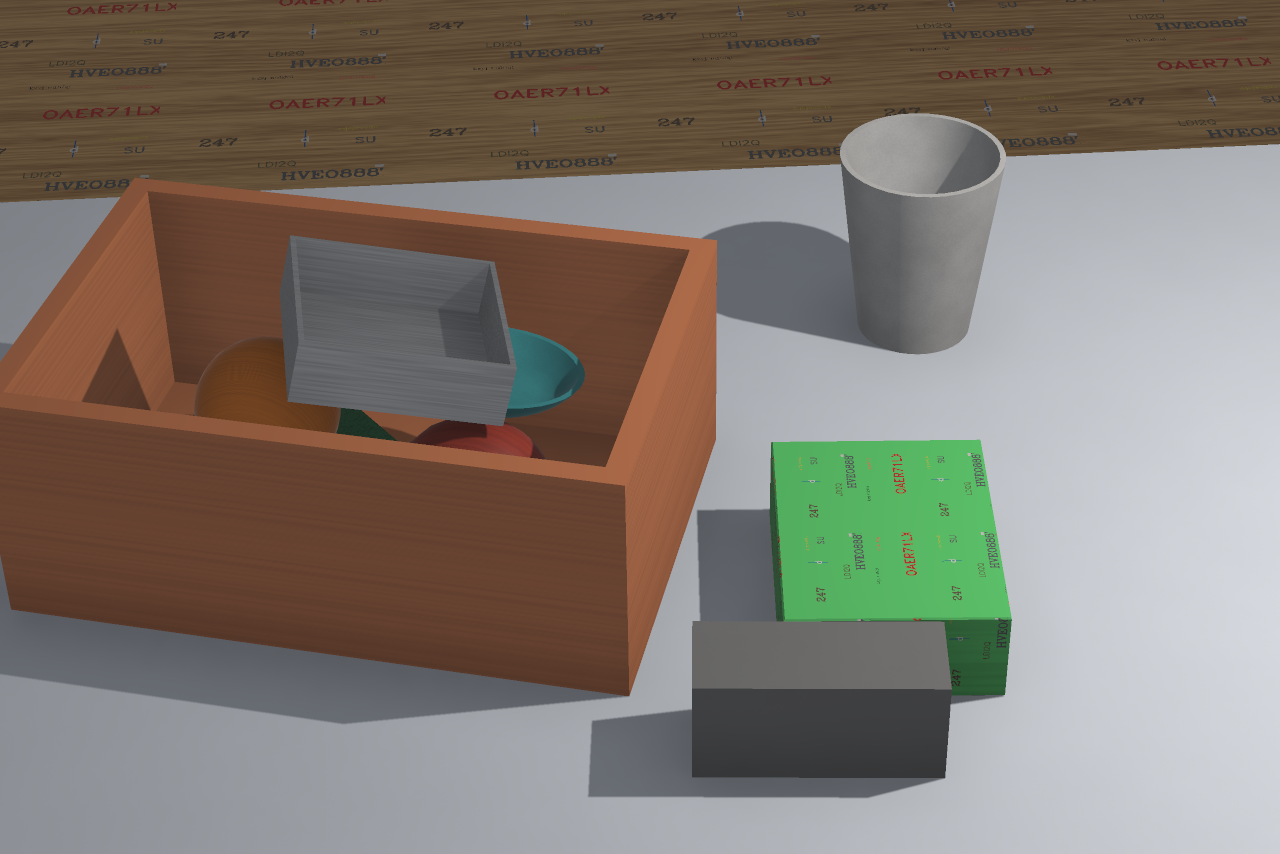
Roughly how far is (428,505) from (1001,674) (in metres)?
0.267

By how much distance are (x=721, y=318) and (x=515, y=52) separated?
2.150m

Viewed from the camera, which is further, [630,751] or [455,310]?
[455,310]

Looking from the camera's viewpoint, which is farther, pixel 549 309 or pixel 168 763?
pixel 549 309

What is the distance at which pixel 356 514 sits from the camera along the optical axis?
46.16 inches

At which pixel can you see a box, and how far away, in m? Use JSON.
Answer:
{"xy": [893, 545], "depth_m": 1.212}

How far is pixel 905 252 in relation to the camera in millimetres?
1371

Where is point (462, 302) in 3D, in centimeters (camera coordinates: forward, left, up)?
(129.4, 8.7, 6.1)

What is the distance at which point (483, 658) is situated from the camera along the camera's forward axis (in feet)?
3.958

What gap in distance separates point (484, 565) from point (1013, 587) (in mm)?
261

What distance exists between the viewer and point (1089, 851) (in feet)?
3.668

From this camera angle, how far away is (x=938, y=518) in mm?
1228

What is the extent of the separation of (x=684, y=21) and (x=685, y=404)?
2413 millimetres

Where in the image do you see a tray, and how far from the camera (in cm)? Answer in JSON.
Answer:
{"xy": [395, 332], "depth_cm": 126.5}

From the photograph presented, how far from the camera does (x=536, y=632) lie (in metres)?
1.190

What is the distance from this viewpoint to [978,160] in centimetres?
140.5

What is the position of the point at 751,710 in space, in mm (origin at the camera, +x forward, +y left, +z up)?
(1134, -48, -121)

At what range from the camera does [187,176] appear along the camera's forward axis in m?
3.291

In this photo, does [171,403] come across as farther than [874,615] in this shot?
Yes
